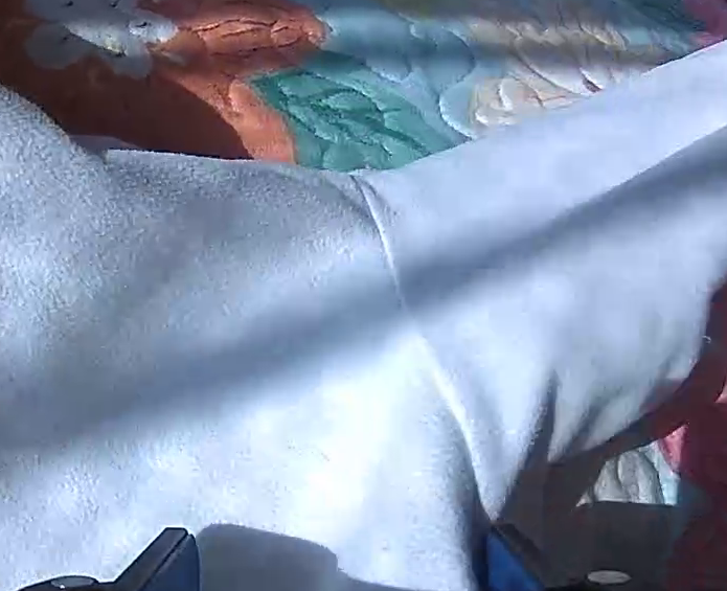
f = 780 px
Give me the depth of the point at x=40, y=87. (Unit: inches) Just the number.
9.1
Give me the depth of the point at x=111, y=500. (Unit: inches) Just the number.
6.5
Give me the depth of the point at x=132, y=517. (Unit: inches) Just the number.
6.5
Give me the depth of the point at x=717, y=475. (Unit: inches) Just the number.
10.0
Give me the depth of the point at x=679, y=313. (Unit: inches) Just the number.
9.1
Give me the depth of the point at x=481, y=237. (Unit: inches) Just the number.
9.0
